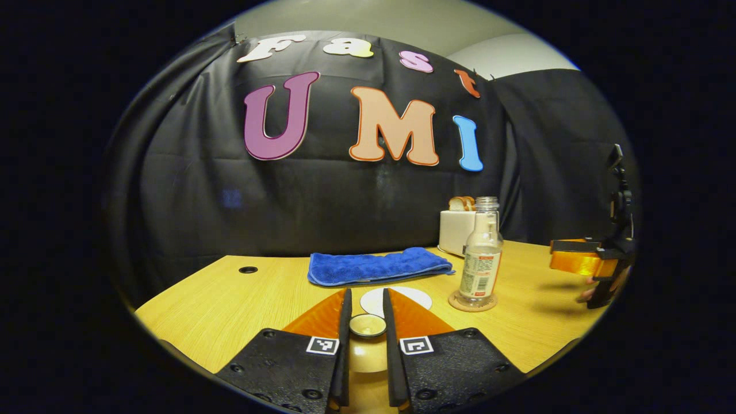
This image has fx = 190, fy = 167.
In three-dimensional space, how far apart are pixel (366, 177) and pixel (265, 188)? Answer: ~30.7 centimetres.
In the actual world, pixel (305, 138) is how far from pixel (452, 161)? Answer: ~52.5 centimetres.
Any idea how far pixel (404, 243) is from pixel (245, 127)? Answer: ~69.4 centimetres.
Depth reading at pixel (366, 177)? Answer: ~54.2 centimetres.
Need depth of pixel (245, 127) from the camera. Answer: ~43.8 centimetres.
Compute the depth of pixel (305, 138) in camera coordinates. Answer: ~47.8 centimetres.
